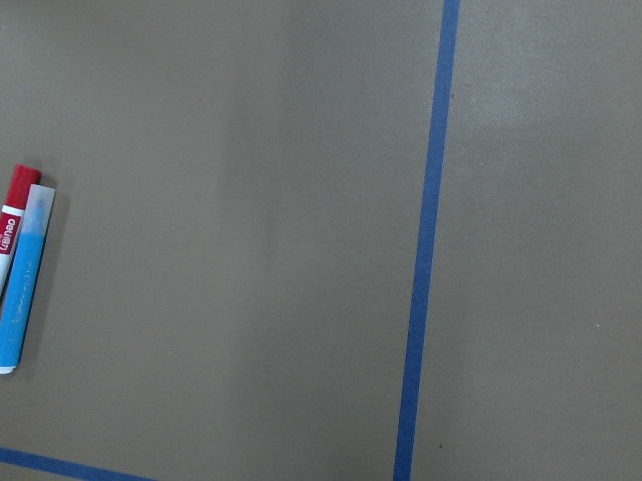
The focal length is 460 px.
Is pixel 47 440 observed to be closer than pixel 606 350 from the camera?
No

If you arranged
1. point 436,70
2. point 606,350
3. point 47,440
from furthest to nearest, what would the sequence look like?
point 47,440
point 436,70
point 606,350

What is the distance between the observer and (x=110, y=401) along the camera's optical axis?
315 millimetres

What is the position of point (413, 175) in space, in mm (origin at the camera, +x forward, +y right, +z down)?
(296, 59, -40)

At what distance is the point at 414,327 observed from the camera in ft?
0.941

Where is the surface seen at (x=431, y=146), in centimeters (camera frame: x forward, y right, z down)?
(29.6, 7.1, -5.9)

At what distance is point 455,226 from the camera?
288mm

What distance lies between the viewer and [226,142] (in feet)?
1.048

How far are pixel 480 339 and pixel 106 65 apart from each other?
32.3 centimetres

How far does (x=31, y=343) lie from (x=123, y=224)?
0.108m

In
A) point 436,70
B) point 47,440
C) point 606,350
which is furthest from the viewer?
point 47,440

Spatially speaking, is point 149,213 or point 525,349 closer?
point 525,349

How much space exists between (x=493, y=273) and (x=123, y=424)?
0.858 feet

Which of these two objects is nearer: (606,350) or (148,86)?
(606,350)

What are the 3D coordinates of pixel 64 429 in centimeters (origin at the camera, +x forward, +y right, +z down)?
(31.8, -17.7, 13.2)

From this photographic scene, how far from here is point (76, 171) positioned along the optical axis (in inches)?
13.27

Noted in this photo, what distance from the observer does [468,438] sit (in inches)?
10.84

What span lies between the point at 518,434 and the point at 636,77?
0.742 feet

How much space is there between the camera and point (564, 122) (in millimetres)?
284

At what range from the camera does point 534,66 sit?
29.0cm

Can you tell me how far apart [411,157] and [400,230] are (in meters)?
0.048

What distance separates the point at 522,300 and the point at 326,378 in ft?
0.423

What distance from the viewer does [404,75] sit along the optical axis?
30.3 centimetres
